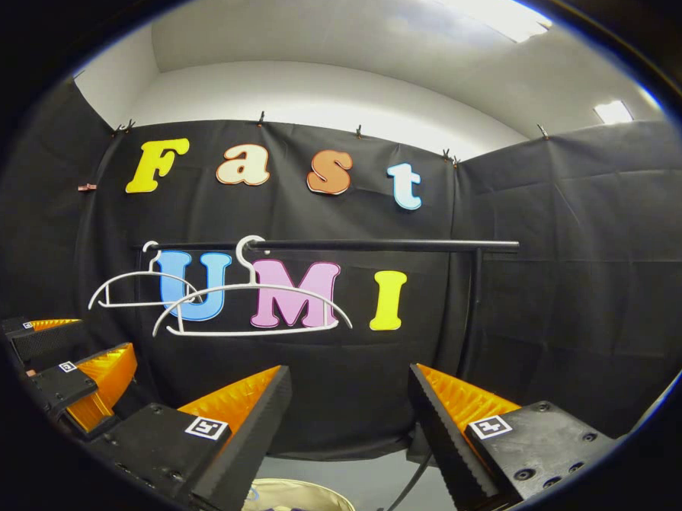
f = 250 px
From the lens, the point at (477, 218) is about 108.6 centimetres away.
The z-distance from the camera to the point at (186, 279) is 80.0 centimetres.
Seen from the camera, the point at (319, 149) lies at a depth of 101.2 centimetres.
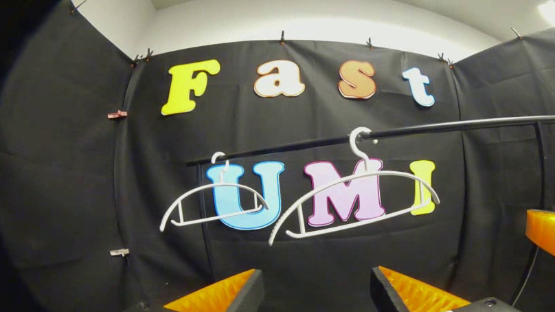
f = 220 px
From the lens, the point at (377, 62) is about 101.5 centimetres away.
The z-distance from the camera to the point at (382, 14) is 133.0 centimetres.
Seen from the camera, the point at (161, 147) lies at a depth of 91.9 centimetres.
